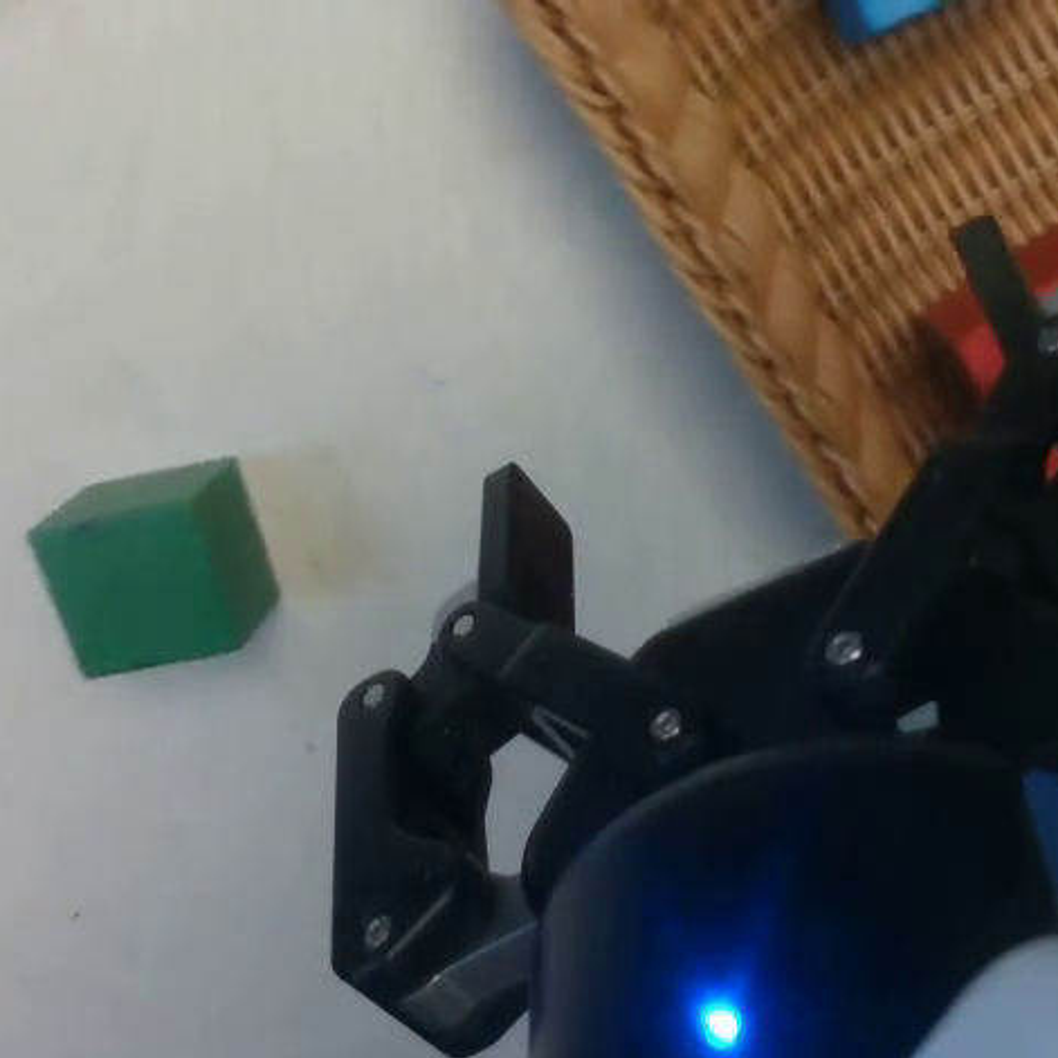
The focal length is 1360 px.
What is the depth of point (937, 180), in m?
0.384
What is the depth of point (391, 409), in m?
0.428
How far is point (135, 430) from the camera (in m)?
0.435
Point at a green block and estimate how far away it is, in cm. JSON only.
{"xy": [156, 567], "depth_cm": 39.8}
